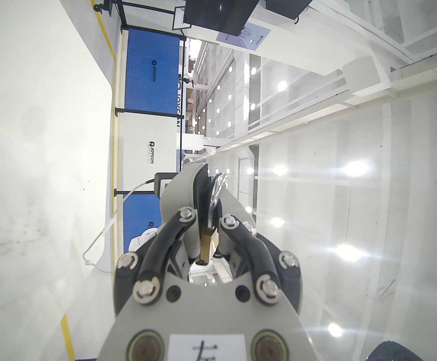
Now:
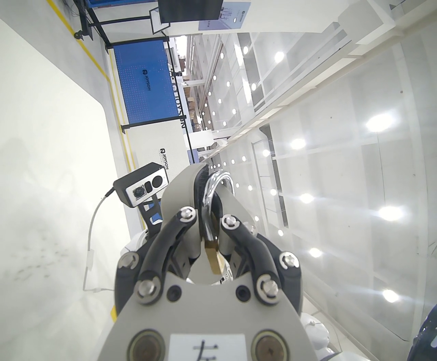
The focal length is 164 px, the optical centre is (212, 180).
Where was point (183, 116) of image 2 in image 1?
[181, 116]
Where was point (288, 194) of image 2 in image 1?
[261, 214]
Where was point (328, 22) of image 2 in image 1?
[333, 68]
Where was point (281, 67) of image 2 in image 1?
[282, 96]
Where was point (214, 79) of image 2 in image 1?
[218, 88]
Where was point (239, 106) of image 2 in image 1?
[235, 120]
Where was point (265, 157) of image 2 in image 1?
[248, 174]
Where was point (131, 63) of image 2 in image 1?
[142, 49]
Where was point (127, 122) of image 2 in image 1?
[122, 106]
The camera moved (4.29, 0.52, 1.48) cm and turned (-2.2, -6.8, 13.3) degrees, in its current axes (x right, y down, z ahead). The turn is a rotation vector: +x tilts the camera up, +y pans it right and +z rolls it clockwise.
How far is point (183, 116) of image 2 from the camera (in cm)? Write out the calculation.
Same point in image 1: (181, 116)
Lens distortion: small
With the camera's turn undone = (181, 116) rotated by (2.2, 6.8, -13.3) degrees = (186, 117)
Parallax in x = 186 - 183 = 3 px, too small to triangulate
Estimated depth ≈ 308.9 cm
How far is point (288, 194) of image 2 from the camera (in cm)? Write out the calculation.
Same point in image 1: (261, 214)
Lens distortion: small
With the camera's turn undone = (261, 214) rotated by (2.2, 6.8, -13.3) degrees = (289, 194)
Parallax in x = 289 - 288 = 1 px, too small to triangulate
Estimated depth ≈ 692.6 cm
